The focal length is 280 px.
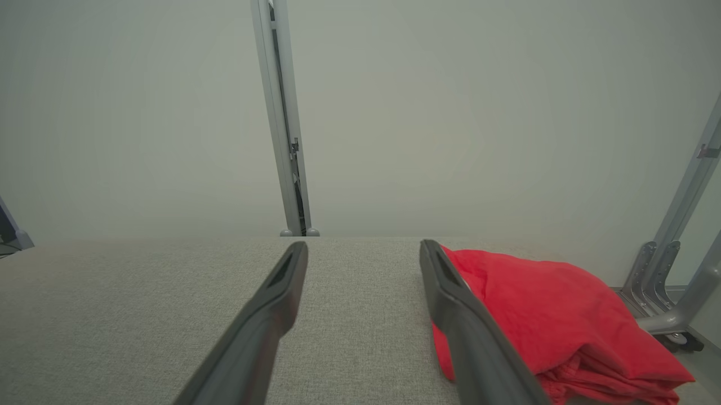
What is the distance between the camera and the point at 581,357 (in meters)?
0.215

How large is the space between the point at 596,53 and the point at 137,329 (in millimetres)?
929

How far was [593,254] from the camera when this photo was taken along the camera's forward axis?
76.2 centimetres

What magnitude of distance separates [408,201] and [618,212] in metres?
0.547

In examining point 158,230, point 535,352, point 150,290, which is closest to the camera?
point 535,352

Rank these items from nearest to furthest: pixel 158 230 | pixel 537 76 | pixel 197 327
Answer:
pixel 197 327 → pixel 537 76 → pixel 158 230

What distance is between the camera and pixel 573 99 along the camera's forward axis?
0.607m

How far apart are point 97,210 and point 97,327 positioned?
0.754 m

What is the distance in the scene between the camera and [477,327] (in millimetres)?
69

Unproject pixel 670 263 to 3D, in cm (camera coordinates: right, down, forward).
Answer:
(86.1, 11.0, 72.5)

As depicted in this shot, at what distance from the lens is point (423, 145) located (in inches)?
27.09

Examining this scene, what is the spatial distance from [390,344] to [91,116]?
0.950 m

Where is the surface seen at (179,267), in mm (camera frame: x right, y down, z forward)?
(-270, 66, 416)

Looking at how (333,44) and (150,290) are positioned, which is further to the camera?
(333,44)

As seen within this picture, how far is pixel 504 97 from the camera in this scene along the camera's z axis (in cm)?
62.2

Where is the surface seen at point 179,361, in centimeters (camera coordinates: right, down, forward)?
(-17.5, 13.4, 26.5)

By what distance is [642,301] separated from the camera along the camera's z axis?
774mm

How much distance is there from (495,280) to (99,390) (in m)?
0.384

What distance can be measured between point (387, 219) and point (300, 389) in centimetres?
58.4

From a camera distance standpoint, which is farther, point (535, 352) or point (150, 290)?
point (150, 290)

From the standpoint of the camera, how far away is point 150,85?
2.196 ft

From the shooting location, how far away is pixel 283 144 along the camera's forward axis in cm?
71.7

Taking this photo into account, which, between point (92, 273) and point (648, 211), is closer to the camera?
point (92, 273)
